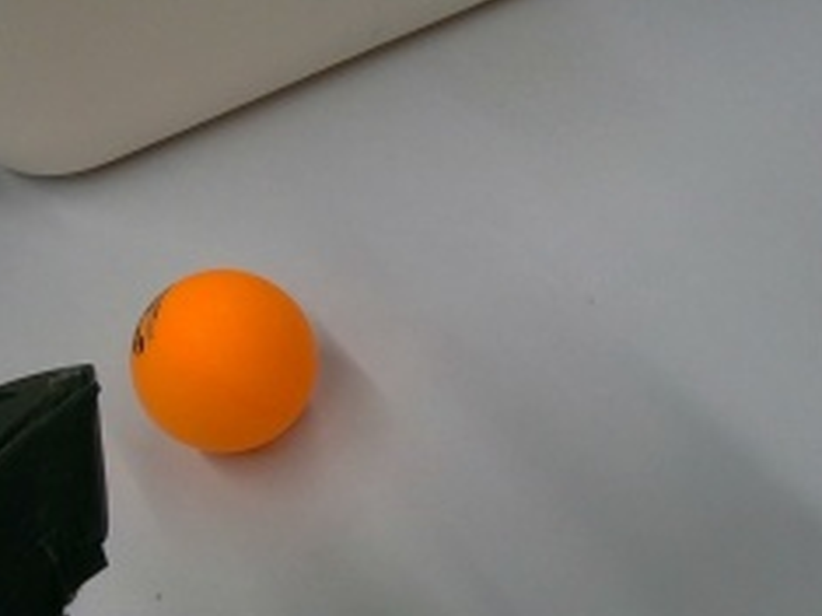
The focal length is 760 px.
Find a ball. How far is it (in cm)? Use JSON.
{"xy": [225, 341], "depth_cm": 15.4}
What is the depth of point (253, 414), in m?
0.158
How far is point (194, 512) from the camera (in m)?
0.169
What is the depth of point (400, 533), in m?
0.163
